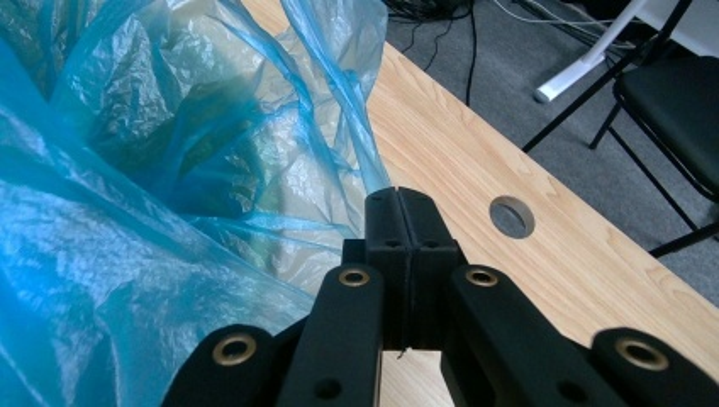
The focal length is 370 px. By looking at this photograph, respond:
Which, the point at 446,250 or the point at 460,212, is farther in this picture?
the point at 460,212

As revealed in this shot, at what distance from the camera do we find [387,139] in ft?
1.32

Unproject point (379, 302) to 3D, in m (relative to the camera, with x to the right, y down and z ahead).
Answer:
(0.004, 0.017, 0.065)

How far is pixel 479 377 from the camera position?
0.210 feet

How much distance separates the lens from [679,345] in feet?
1.12

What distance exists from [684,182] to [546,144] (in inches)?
20.36

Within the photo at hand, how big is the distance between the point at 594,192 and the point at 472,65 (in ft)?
2.19

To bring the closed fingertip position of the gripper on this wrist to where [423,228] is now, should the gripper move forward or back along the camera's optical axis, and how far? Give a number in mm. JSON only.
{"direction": "back", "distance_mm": 25}

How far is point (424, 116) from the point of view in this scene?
43.0 centimetres

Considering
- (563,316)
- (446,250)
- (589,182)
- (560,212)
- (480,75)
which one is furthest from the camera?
(480,75)

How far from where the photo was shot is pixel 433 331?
8.0 cm

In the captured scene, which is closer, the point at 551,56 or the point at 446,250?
the point at 446,250

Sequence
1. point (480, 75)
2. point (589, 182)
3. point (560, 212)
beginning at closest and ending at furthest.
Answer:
1. point (560, 212)
2. point (589, 182)
3. point (480, 75)

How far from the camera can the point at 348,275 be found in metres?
0.07

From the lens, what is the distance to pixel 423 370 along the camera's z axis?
0.953 ft

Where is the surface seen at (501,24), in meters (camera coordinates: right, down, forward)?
(0.648, -0.813, 1.669)

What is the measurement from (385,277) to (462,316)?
0.062 feet

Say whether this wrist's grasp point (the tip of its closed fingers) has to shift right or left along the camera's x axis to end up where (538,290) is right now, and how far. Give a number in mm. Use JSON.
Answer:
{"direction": "right", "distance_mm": 159}

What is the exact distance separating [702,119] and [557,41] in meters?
1.04

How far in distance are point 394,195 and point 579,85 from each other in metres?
1.76

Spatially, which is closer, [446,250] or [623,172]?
[446,250]

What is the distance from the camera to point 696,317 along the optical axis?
0.36 m

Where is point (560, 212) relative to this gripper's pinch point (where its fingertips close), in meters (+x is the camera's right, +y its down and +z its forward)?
(0.208, 0.004, 0.282)

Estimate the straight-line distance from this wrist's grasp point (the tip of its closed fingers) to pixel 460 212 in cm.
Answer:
27.6

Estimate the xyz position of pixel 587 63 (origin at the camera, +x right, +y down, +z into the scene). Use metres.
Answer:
(0.970, -0.592, 1.551)

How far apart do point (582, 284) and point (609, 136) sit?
4.398 ft

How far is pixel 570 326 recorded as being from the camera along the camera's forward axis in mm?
331
